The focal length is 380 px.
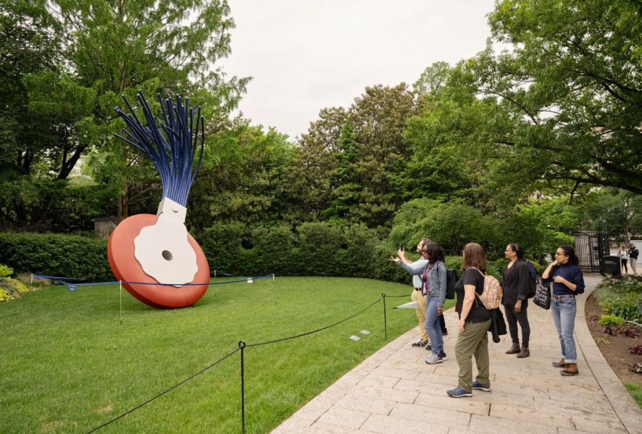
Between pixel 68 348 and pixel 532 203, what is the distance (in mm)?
21231

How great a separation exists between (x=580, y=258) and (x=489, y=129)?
1591 cm

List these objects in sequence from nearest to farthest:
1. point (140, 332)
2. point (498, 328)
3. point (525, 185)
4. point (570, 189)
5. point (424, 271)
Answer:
point (498, 328) < point (424, 271) < point (140, 332) < point (525, 185) < point (570, 189)

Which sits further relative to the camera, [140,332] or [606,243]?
[606,243]

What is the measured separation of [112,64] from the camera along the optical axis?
54.3 feet

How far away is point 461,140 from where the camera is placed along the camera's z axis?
12.4m

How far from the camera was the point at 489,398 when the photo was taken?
4.23m

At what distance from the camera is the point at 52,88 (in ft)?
51.6

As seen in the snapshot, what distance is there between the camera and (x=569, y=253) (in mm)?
5176

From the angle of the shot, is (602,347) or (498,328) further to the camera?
(602,347)

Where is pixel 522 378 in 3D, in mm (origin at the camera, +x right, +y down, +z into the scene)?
(2579, 2065, 4891)

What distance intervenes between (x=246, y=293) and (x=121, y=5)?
14805 mm

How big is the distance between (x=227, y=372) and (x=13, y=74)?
19.7 m

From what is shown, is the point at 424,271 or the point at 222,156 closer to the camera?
the point at 424,271

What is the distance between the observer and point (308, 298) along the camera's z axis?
12.1 metres

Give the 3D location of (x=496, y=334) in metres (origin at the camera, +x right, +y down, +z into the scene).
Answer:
(1.94, 1.30, 4.24)

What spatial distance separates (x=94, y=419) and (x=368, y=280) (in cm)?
1470

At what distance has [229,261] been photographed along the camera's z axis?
66.1ft

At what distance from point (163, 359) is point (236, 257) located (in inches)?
574

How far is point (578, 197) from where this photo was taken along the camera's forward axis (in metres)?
15.5

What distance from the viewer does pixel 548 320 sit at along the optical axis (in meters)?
8.69

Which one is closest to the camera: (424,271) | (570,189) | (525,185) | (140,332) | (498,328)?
(498,328)

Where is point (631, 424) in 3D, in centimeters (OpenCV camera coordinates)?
(292, 195, 359)
